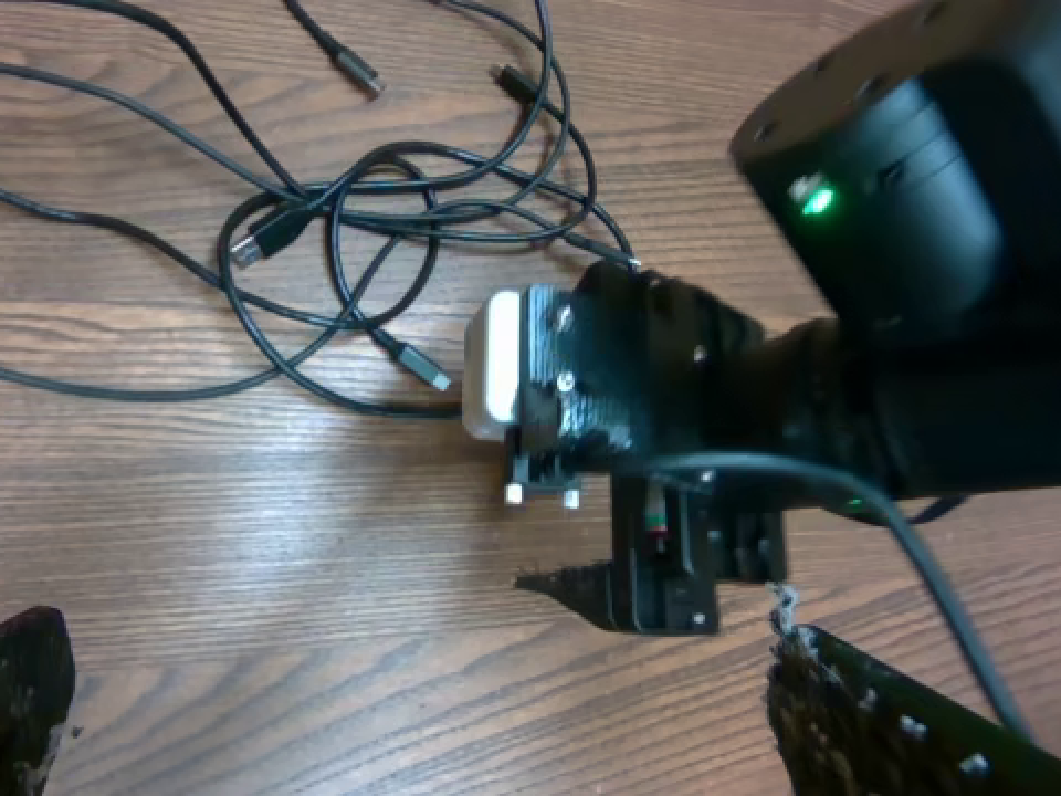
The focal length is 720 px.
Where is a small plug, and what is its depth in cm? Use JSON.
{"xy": [279, 228], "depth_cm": 35.0}
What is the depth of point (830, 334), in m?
0.206
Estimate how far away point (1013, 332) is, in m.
0.163
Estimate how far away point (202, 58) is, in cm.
35.6
